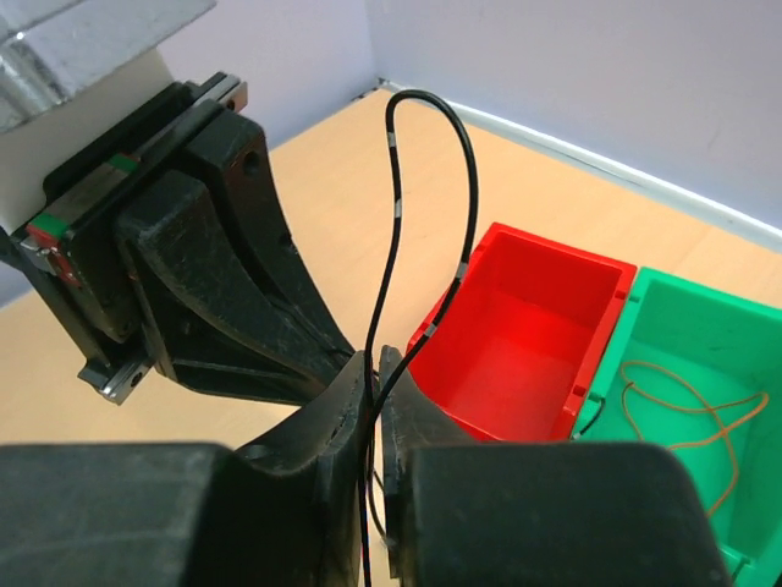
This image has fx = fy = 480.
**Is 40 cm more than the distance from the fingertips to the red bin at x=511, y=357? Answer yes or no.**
yes

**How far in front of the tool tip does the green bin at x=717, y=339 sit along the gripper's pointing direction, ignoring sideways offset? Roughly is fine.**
12 cm from the fingertips.

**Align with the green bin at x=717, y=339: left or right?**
That's right.

